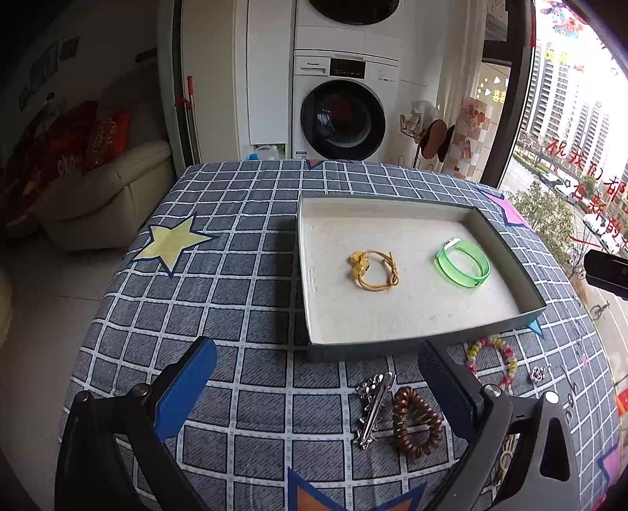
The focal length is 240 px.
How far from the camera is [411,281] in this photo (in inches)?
10.03

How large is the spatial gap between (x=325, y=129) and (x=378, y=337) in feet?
4.33

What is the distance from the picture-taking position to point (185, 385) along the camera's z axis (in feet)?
0.24

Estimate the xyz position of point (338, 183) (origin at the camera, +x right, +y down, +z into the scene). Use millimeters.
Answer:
(38, -151, 412)

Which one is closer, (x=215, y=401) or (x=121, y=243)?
(x=215, y=401)

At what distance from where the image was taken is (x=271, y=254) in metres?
0.28

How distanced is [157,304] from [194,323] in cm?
5.5

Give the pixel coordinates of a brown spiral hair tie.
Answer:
(416,423)

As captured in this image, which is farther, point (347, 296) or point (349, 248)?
point (349, 248)

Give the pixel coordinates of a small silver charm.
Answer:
[537,374]

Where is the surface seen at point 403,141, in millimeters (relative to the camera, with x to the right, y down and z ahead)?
(544, -800, 1301)

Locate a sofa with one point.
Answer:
(106, 193)

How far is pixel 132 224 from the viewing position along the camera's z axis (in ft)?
2.75

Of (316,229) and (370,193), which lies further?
(370,193)

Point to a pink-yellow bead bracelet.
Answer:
[493,362]

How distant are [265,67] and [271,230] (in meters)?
1.27

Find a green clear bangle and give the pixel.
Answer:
(463,263)

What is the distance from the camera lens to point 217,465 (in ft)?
0.41

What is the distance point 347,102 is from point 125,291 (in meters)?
1.29

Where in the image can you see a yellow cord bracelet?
(373,269)

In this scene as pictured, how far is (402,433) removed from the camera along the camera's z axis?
0.459 feet

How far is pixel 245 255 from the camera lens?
277 mm

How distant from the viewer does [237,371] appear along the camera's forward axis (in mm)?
181
